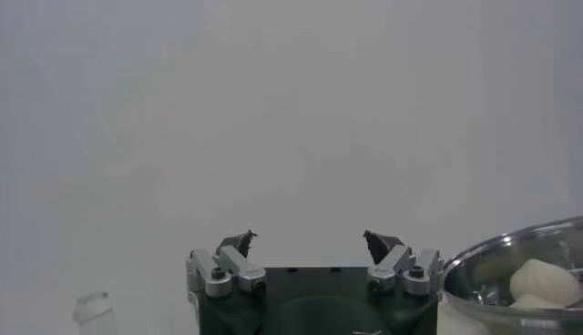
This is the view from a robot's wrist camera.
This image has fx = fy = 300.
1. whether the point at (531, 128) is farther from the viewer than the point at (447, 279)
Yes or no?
Yes.
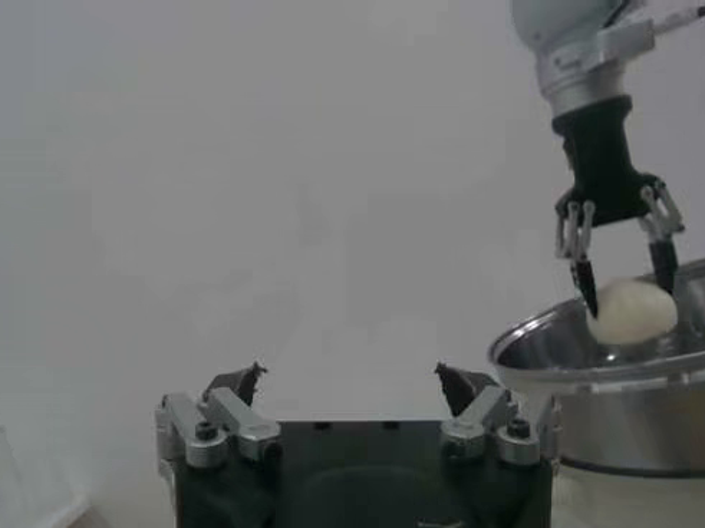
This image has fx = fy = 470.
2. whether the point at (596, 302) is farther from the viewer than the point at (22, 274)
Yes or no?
No.
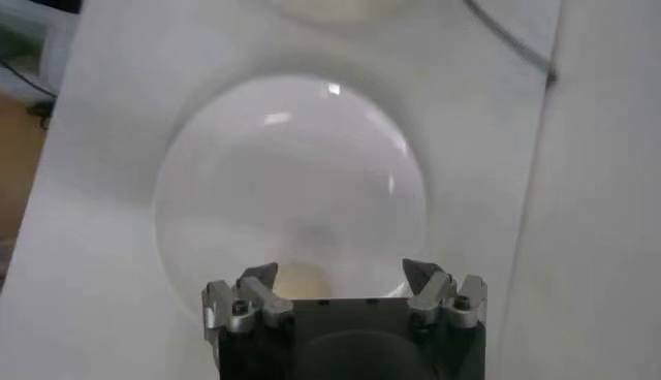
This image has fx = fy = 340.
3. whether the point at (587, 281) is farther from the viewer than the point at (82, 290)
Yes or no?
Yes.
